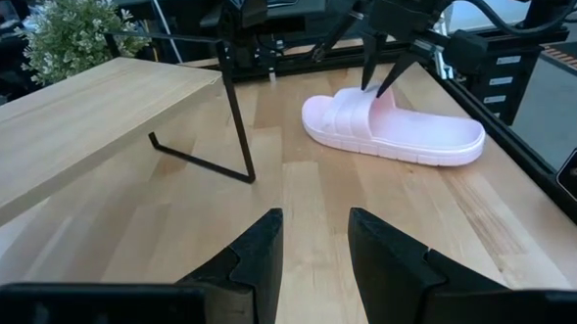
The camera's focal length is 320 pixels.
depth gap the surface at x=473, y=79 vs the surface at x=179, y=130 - 25 centimeters
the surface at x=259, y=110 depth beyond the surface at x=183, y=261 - 29 centimeters
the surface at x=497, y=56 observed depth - 82 centimeters
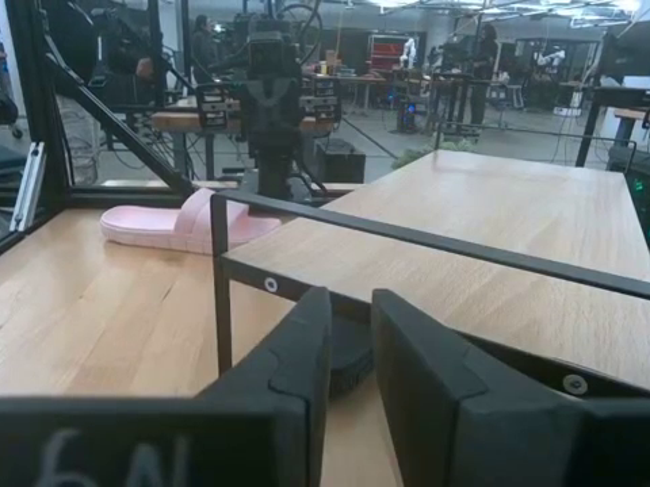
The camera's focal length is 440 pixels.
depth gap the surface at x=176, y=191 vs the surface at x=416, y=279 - 53 centimeters
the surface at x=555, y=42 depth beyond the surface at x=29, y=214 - 337 centimeters
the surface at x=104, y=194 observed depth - 74 centimeters
